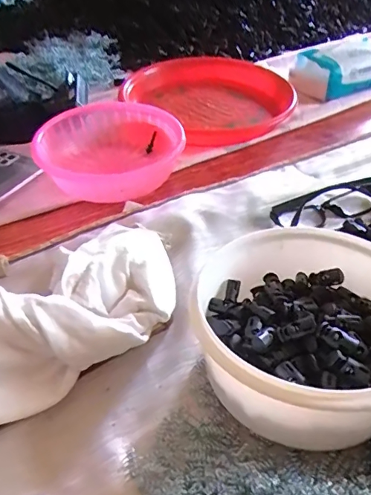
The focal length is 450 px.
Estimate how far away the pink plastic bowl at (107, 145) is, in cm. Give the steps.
Endpoints: (30, 147), (184, 147)
True span ~ 20.3 cm
Span in the image = 184 - 30 = 154 px
Distance = focal length * true span / span in the image = 450 * 20.3 / 154 = 59.3 cm
